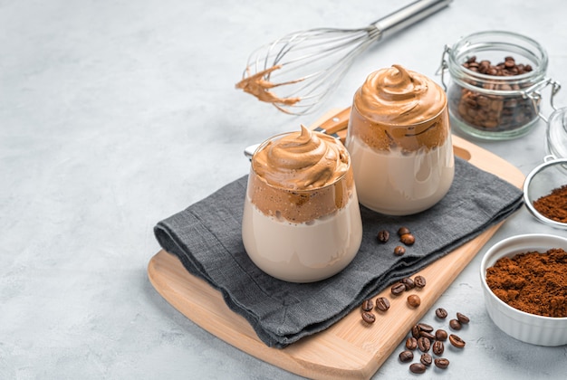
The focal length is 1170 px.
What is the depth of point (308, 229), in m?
0.881
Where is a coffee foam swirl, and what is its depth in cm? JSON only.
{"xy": [301, 160], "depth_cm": 86.3}
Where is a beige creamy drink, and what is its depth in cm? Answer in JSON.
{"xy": [302, 208], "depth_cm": 87.0}
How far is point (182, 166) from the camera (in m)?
1.106
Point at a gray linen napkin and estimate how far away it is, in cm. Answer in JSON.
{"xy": [344, 289], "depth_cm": 91.2}
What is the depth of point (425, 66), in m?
1.233
